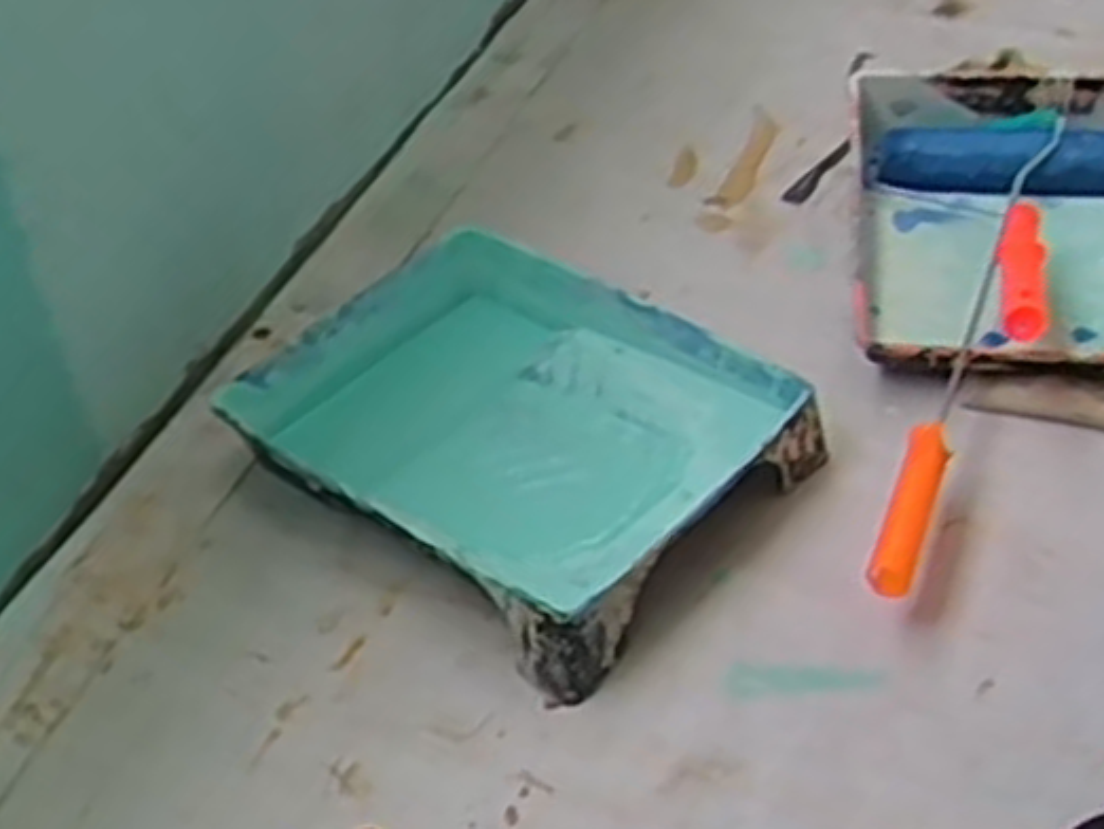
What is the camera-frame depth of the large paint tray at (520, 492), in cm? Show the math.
Opposite edges: (241, 374), (604, 681)
True size across the view ≈ 34.1 cm
Size in pixels = √((604 - 241)² + (681 - 374)²) = 475 px
Focal length ≈ 1430 px
Distance from the camera = focal length × true size / size in pixels = 1430 × 34.1 / 475 = 102.7 cm
